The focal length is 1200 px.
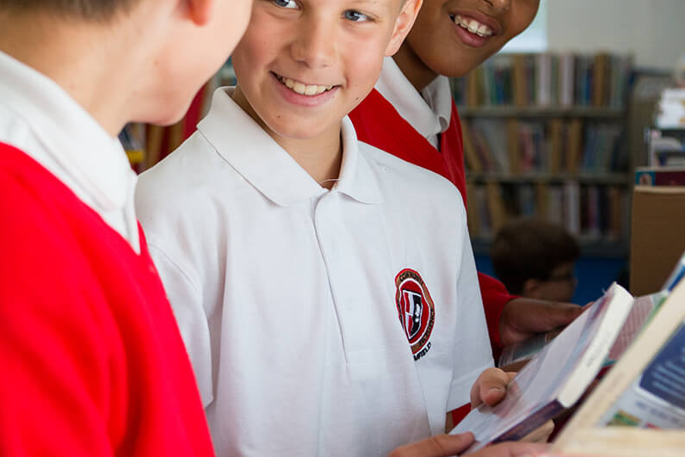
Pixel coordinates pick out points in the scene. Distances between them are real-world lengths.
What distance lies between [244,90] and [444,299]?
324mm

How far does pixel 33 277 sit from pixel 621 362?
37 cm

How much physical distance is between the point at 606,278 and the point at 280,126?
22.9ft

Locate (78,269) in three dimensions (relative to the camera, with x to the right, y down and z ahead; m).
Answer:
(-0.16, 0.03, 0.73)

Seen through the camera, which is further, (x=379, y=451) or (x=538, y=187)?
(x=538, y=187)

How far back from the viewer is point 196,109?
3503 mm

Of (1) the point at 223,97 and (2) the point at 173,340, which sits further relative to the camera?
(1) the point at 223,97

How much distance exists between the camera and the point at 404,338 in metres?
1.28

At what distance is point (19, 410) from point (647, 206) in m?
1.53

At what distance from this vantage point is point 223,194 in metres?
1.22

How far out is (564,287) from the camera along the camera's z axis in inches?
169

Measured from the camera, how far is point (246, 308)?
46.8 inches

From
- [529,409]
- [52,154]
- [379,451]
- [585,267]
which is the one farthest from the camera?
[585,267]

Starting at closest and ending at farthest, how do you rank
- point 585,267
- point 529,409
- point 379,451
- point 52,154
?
point 52,154
point 529,409
point 379,451
point 585,267

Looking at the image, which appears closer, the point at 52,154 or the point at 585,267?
the point at 52,154

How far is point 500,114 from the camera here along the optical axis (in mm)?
9209

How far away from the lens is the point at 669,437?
0.69 metres

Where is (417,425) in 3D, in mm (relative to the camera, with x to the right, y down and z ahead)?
(79, 208, 1276)

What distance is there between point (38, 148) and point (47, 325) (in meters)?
0.14

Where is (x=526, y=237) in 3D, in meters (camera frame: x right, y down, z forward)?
(0.63, 0.03, 4.25)

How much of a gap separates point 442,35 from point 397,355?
686 millimetres

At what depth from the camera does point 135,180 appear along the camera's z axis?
0.96 metres

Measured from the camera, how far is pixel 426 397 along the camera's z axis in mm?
1296
